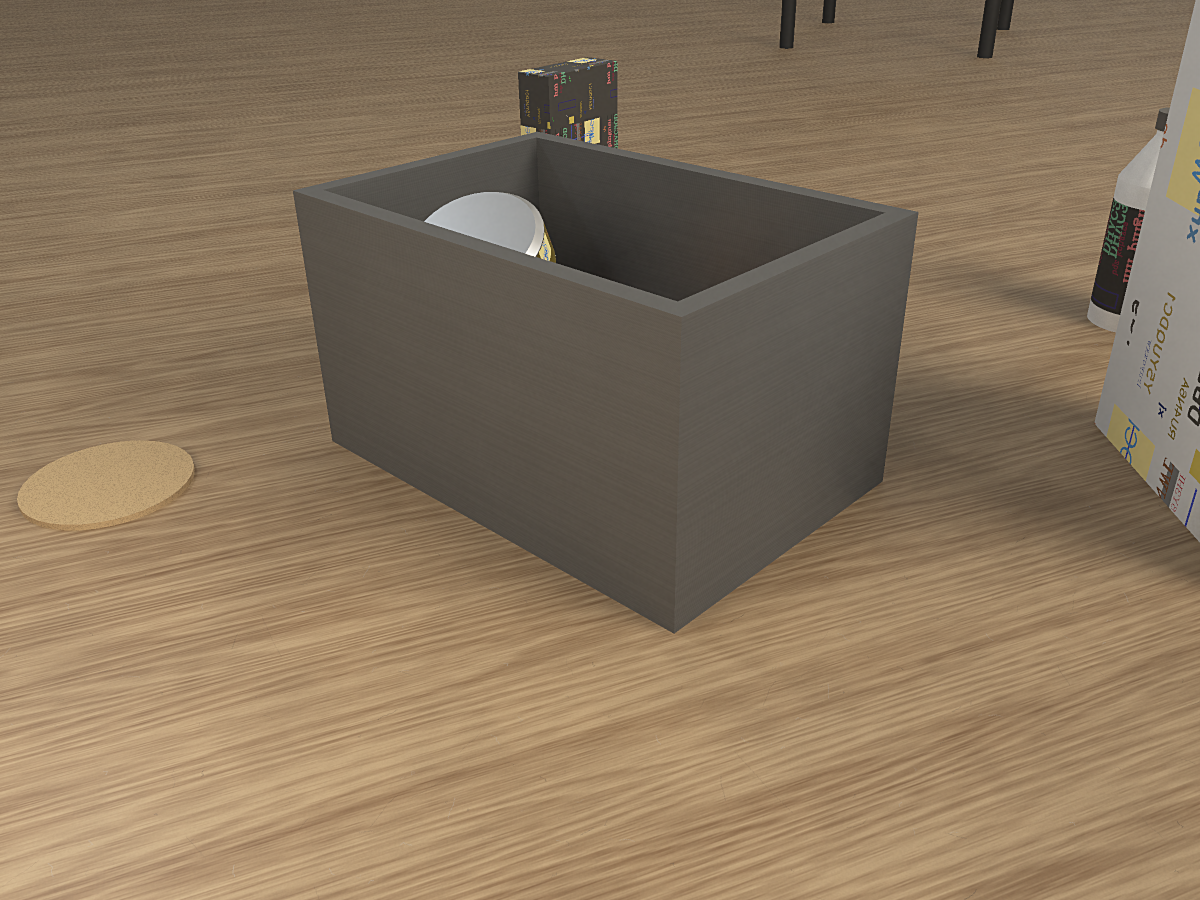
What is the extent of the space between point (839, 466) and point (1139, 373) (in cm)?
21.1

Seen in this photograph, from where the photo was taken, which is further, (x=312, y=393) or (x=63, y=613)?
(x=312, y=393)

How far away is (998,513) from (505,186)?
388 mm

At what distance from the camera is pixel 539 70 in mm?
945

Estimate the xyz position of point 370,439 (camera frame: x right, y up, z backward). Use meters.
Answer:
(-0.146, 0.007, -0.676)

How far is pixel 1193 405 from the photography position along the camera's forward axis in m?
0.596

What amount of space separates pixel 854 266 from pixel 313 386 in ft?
1.394

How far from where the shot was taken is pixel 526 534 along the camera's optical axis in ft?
1.940

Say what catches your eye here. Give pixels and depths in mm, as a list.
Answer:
- coaster (106,485): 659 mm

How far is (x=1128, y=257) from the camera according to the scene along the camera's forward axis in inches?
32.47

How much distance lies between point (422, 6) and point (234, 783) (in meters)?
2.727

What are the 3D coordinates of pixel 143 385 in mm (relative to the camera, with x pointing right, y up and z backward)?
(-342, 48, -794)

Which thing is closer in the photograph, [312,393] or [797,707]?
[797,707]

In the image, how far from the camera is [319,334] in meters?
0.672

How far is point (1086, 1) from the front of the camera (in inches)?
105.88

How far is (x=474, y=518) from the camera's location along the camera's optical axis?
0.623 metres

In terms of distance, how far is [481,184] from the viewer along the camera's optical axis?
0.718 meters

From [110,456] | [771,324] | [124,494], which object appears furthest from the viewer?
[110,456]
